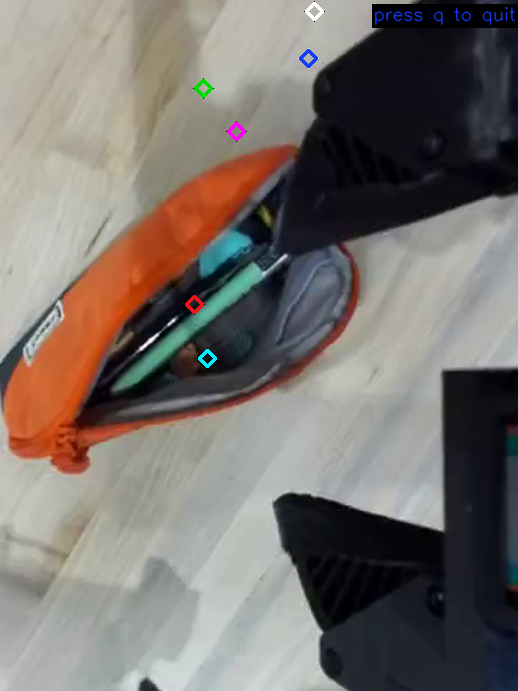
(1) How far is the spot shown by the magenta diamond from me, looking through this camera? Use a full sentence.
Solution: The z-distance from the camera to the spot shown by the magenta diamond is 336 mm.
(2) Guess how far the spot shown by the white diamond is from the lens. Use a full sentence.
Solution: From where the picture was taken, the spot shown by the white diamond is about 329 mm away.
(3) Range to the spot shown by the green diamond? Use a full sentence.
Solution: The spot shown by the green diamond has a depth from the camera of 328 mm.
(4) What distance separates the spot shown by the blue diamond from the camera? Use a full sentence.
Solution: The range from the camera to the spot shown by the blue diamond is 334 mm.
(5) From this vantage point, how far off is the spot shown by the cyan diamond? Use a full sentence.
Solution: The spot shown by the cyan diamond sits 340 mm from the camera.
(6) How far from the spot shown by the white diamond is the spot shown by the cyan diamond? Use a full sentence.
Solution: The direct distance between the spot shown by the cyan diamond and the spot shown by the white diamond works out to 219 mm.
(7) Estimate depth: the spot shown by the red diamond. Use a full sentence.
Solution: Along the camera's viewing axis, the spot shown by the red diamond is 315 mm out.
